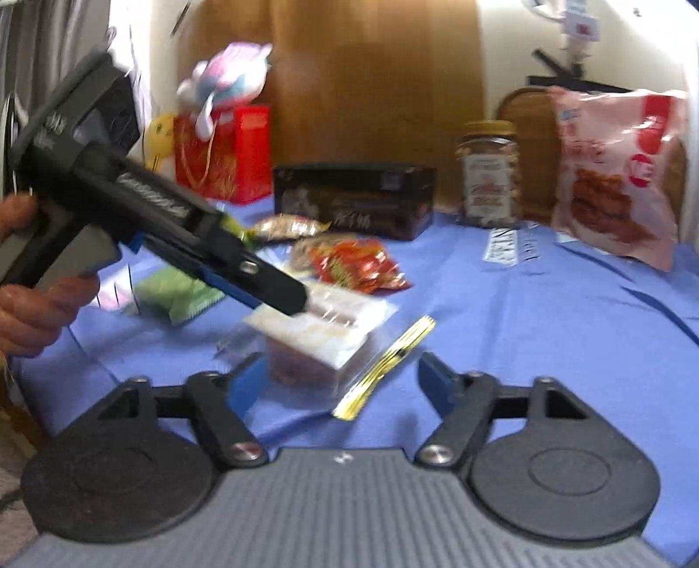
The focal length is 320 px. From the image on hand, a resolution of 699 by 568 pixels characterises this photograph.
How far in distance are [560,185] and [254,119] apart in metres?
0.55

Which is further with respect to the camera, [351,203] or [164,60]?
[164,60]

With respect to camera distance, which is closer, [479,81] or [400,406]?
[400,406]

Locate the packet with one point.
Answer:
(315, 344)

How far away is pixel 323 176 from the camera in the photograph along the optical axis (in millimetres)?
397

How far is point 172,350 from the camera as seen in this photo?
0.20 metres

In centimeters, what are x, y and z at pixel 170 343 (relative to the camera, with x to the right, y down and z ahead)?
(-12.3, 4.5, 21.0)

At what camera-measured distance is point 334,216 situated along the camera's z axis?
411 millimetres

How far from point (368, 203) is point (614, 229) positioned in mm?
328

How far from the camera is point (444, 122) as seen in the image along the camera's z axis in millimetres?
488

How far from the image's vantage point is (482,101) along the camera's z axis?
1.454 feet

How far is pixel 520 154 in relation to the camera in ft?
1.46

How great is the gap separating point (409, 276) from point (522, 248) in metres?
0.16

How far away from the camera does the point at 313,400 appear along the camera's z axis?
0.516ft

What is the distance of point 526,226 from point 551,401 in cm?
40.1

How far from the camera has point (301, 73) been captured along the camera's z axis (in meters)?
0.55

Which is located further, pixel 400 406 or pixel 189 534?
pixel 400 406

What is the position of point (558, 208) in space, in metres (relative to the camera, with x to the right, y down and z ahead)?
(0.340, -0.113, 0.415)
